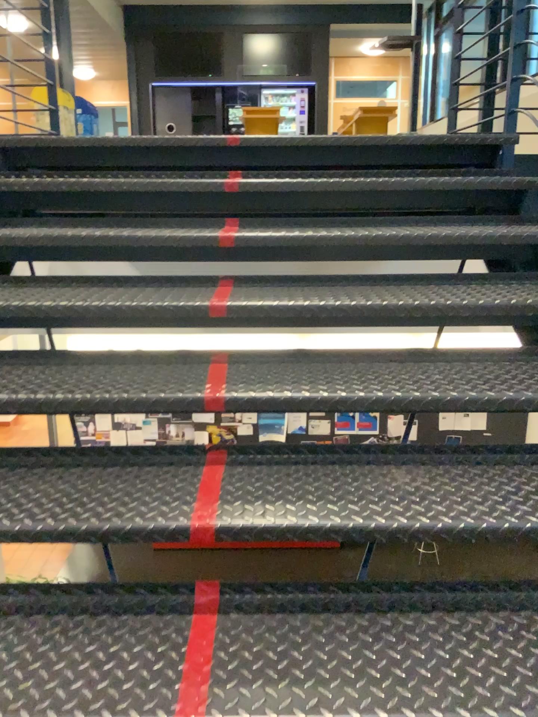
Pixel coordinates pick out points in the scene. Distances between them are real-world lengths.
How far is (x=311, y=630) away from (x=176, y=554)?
31 centimetres

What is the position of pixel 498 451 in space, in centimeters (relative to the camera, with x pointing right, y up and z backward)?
(57, -25, -148)

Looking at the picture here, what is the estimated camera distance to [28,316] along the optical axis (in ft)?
5.88

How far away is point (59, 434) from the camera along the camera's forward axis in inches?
57.3

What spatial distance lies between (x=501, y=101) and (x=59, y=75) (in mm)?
2504

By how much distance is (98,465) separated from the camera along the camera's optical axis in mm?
1435

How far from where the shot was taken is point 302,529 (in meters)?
1.19

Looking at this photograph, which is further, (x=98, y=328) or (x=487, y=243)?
(x=487, y=243)

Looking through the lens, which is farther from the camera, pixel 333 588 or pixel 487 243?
pixel 487 243

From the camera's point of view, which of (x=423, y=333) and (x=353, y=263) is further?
(x=353, y=263)

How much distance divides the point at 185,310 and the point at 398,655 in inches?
41.0

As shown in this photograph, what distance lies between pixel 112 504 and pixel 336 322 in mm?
822

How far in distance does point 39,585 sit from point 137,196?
1507 millimetres

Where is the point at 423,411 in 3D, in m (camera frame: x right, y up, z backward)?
(0.37, -0.15, -1.44)

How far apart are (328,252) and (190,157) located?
0.83m

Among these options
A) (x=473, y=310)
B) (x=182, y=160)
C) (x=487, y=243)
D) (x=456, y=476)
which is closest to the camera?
(x=456, y=476)

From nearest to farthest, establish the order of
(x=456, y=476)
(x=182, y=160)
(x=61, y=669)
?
(x=61, y=669)
(x=456, y=476)
(x=182, y=160)

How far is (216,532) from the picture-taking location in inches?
47.2

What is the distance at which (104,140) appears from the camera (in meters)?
2.50

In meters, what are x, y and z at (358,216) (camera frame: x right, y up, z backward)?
(0.33, 0.50, -2.20)

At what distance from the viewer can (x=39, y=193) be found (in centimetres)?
228

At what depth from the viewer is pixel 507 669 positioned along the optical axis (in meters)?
1.04

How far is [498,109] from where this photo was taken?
8.65 ft
